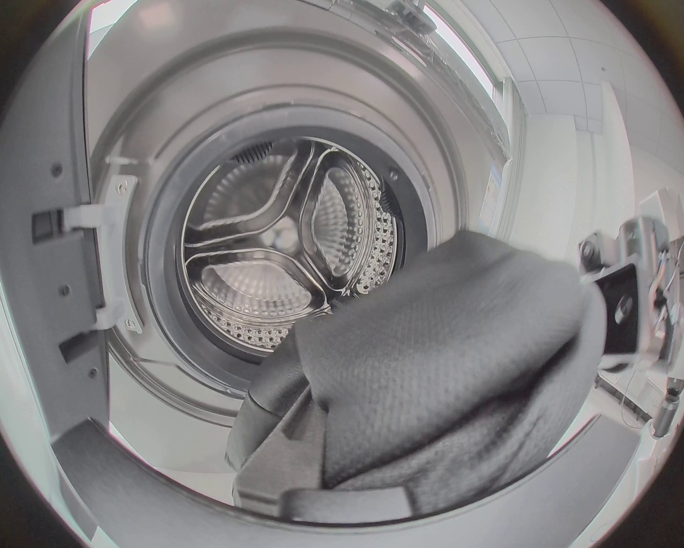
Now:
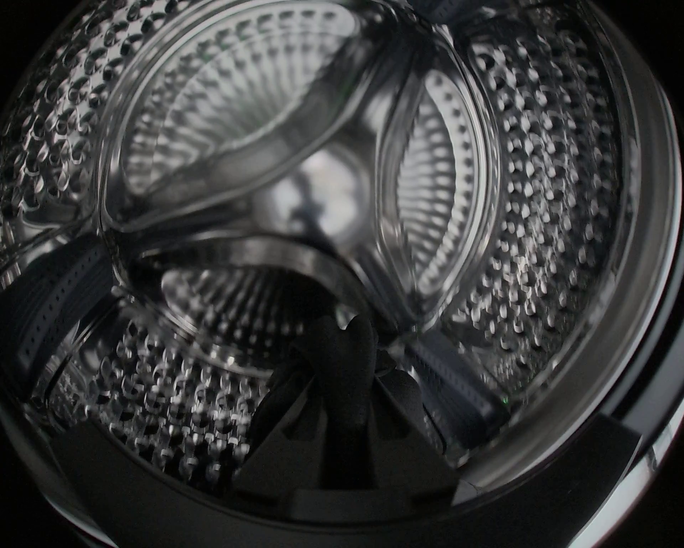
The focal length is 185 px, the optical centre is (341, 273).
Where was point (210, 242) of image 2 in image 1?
[236, 252]
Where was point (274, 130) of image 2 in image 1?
[263, 211]
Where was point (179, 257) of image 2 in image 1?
[221, 257]
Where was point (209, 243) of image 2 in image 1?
[235, 253]
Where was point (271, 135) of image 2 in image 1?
[262, 212]
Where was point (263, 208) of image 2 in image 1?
[259, 239]
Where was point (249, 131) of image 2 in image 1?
[253, 210]
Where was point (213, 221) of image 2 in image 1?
[238, 244]
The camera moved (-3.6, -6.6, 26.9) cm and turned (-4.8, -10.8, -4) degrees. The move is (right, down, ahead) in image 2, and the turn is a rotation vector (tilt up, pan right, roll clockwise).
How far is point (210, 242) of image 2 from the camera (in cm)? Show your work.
Same point in image 1: (236, 252)
Lens distortion: too large to triangulate
Depth: about 15.3 cm
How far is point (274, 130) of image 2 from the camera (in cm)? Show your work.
Same point in image 1: (263, 211)
Lens distortion: too large to triangulate
Depth: about 11.8 cm
